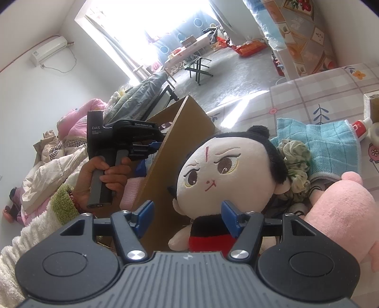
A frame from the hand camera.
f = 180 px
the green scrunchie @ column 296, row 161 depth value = 18.0 cm
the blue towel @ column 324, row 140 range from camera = 18.6 cm
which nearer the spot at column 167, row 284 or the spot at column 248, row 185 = The spot at column 167, row 284
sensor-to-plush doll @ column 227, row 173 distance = 18.0 cm
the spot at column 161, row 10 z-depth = 254.2 cm
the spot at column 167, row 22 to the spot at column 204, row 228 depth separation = 267.3 cm
